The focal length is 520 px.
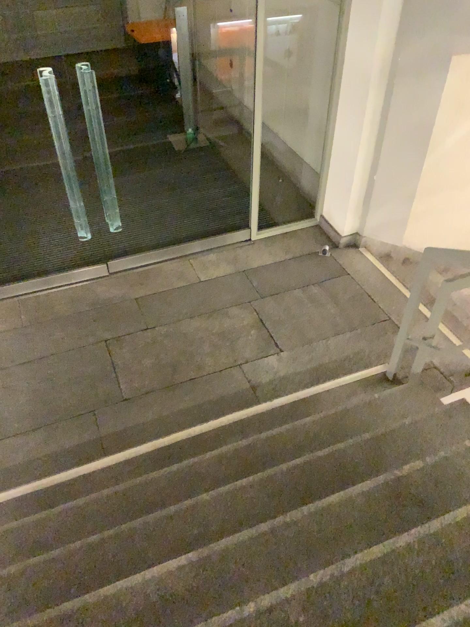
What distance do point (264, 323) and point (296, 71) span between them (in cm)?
249

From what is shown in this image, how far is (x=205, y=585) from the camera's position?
1.81 m

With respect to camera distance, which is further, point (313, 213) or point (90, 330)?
point (313, 213)

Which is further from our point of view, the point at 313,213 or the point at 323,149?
the point at 313,213

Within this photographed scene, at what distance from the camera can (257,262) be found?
428 centimetres

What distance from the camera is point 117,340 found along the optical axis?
3613 mm

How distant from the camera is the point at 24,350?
353cm

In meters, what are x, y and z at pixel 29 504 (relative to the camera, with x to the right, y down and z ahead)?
(-0.98, 0.94, 2.48)

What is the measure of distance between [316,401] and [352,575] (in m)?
1.36

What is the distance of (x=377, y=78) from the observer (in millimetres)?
3508

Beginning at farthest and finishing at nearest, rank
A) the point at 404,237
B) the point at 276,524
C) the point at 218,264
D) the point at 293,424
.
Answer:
the point at 404,237 > the point at 218,264 > the point at 293,424 > the point at 276,524

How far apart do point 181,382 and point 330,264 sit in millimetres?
1675

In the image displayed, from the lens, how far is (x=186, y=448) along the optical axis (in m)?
2.75

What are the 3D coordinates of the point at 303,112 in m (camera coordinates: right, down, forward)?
(0.64, -1.78, 4.75)

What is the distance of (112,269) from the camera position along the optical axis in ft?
13.7

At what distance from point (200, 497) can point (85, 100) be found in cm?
252

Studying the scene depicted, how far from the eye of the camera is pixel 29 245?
442cm

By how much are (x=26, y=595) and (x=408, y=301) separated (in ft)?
7.23

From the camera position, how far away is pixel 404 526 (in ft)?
6.41

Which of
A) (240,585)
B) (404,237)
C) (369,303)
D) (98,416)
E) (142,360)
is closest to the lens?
(240,585)

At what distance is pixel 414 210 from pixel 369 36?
1.69 metres

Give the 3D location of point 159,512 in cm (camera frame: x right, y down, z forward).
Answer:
(-33, 89, 226)

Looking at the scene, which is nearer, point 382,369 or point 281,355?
point 382,369
